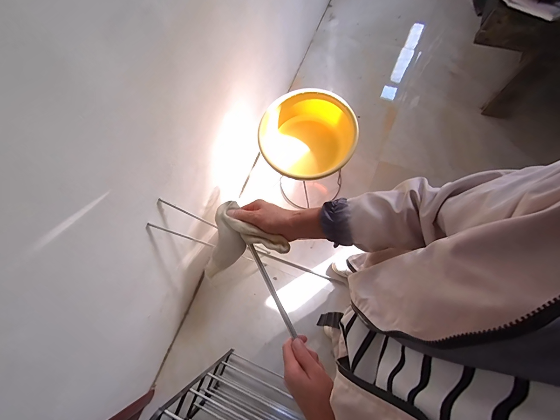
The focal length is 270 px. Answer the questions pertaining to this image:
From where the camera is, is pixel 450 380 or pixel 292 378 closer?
pixel 450 380

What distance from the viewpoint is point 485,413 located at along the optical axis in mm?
181

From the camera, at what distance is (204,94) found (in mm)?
982

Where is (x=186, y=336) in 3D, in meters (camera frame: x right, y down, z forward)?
(-0.482, 0.650, 1.383)

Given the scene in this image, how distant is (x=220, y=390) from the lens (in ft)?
3.467

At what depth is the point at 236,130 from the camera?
142.0cm

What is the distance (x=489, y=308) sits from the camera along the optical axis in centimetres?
19.8

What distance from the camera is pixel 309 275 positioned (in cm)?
140.3

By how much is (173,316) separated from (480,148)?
5.872ft

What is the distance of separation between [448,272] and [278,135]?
0.996m

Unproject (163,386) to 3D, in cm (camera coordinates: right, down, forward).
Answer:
(-56.2, 85.1, 129.6)

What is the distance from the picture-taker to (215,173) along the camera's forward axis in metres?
1.459

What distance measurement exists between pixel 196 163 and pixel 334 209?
2.473ft

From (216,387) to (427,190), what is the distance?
1095 millimetres

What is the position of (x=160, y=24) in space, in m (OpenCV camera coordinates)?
(-0.330, -0.513, 0.746)

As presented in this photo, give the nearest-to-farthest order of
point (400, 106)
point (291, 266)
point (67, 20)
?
point (67, 20)
point (291, 266)
point (400, 106)

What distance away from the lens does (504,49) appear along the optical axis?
1370 mm

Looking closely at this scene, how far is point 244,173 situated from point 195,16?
32.90 inches

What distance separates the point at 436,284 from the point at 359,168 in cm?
142.0

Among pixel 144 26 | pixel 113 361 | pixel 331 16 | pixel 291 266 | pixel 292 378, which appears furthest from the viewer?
pixel 331 16

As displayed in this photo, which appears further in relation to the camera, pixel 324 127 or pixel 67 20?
pixel 324 127

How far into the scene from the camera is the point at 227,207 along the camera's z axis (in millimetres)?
494
